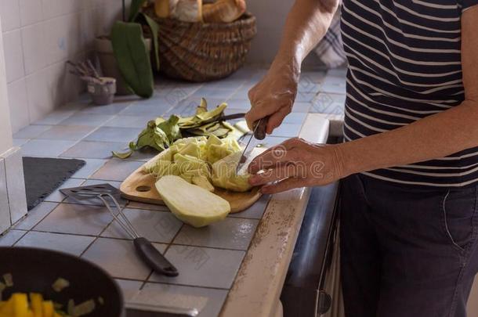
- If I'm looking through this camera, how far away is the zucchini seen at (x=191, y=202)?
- 2.281 m
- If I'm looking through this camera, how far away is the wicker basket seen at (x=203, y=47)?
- 3.583 m
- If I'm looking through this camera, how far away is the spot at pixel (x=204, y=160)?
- 2.534 m
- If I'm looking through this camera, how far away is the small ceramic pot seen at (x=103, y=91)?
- 3.223 m
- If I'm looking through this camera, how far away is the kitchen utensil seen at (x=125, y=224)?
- 2.260 m
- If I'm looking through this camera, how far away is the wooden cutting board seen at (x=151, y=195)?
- 2.382 m
